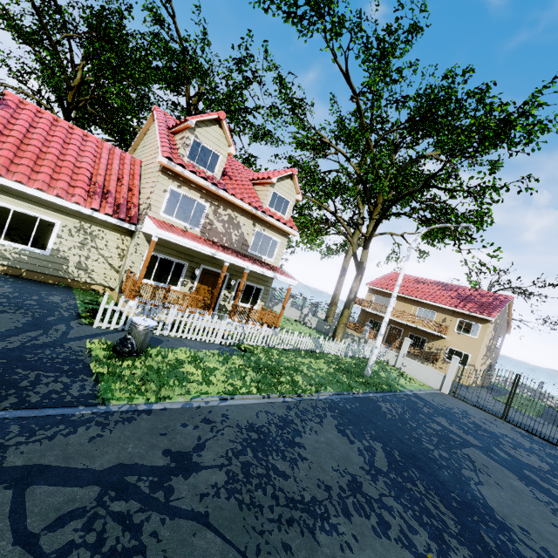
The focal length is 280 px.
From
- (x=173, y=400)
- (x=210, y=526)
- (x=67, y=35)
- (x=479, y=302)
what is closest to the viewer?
(x=210, y=526)

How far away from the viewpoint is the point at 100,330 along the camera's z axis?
844cm

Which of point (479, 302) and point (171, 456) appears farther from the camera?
point (479, 302)

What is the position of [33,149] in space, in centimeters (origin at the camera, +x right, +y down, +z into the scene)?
(-919, -485, 1045)

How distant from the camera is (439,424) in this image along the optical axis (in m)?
11.3

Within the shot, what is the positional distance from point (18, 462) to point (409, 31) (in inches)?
1444

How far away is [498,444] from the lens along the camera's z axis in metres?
11.4

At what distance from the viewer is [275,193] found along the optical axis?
52.3 feet

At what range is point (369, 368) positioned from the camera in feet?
47.3

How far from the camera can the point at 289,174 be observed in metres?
16.2

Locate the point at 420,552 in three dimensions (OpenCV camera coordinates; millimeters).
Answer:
(2226, 4294, 4383)

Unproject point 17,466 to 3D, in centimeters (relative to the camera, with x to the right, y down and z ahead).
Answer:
(-328, 235, 350)

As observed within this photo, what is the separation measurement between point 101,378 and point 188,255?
319 inches

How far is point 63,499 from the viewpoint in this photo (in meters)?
3.30

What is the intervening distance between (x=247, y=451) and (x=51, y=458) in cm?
306

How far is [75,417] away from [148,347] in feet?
11.5

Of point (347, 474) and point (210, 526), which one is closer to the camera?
point (210, 526)

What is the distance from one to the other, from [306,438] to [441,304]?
89.9 ft

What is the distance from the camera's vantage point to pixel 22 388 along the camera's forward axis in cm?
489

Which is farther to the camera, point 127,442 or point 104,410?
point 104,410

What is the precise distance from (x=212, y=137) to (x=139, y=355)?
10.2 m

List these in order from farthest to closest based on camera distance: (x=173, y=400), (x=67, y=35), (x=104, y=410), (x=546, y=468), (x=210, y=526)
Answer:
1. (x=67, y=35)
2. (x=546, y=468)
3. (x=173, y=400)
4. (x=104, y=410)
5. (x=210, y=526)

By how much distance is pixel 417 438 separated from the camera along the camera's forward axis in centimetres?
900
